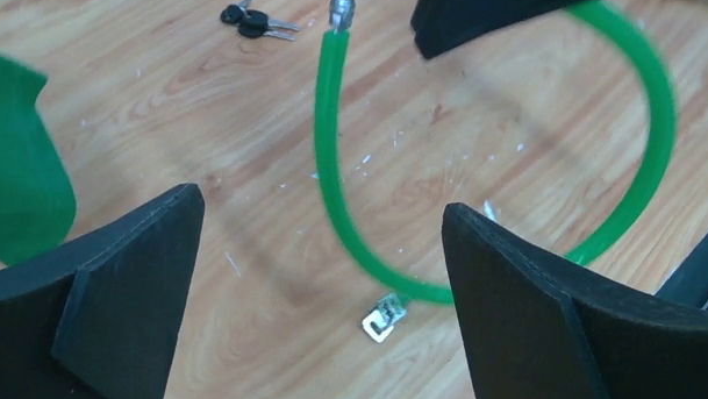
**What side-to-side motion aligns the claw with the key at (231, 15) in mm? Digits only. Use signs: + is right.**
-83

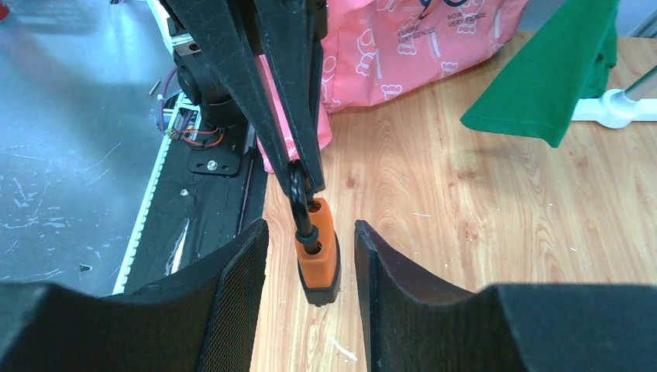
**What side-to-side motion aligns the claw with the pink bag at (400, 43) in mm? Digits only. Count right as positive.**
113

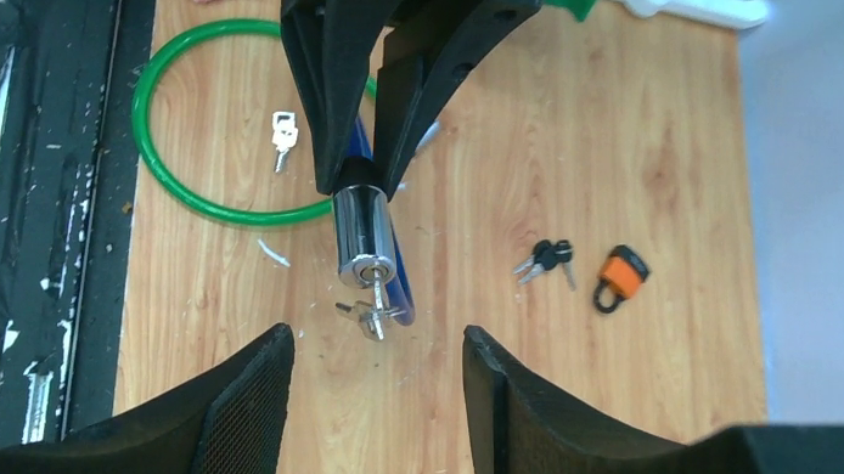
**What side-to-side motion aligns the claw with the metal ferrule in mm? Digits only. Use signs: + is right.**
-7

